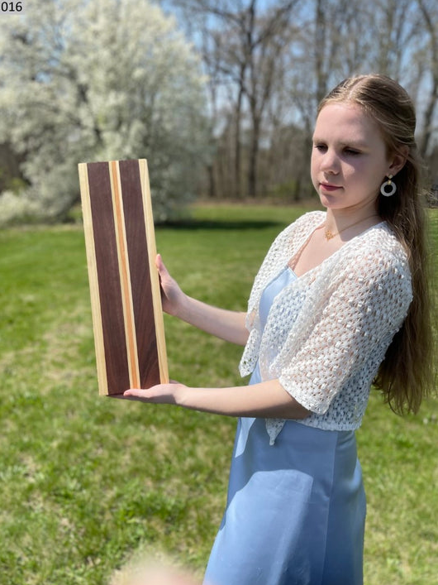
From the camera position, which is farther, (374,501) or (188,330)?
(188,330)

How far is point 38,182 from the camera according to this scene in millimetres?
18495

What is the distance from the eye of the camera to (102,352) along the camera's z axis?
4.98 ft

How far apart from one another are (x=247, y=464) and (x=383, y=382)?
50cm

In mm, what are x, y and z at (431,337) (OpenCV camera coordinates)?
(637, 134, 1578)

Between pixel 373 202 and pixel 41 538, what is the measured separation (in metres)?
2.64

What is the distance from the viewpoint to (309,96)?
89.6ft

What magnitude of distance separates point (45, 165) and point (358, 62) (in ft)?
40.9

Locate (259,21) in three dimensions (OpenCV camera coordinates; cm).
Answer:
(230, -1522, 2966)

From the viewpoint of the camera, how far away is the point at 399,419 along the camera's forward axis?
4.68m

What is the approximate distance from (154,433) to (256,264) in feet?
23.2

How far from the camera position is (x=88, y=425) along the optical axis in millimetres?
4202

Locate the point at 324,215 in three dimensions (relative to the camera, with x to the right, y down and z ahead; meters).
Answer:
(0.35, -0.25, 1.73)

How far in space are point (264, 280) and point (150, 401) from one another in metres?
0.50

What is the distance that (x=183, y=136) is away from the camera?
18312 mm

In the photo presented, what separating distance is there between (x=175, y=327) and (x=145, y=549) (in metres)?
3.94

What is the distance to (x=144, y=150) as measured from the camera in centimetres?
1775

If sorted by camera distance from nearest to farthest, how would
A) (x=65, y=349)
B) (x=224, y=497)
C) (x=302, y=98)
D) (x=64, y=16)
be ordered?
(x=224, y=497) < (x=65, y=349) < (x=64, y=16) < (x=302, y=98)

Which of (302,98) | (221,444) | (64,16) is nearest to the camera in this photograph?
(221,444)

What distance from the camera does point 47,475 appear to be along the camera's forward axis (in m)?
3.52

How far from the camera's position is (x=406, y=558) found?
301 centimetres

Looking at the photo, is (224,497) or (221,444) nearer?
(224,497)

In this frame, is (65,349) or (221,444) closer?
(221,444)
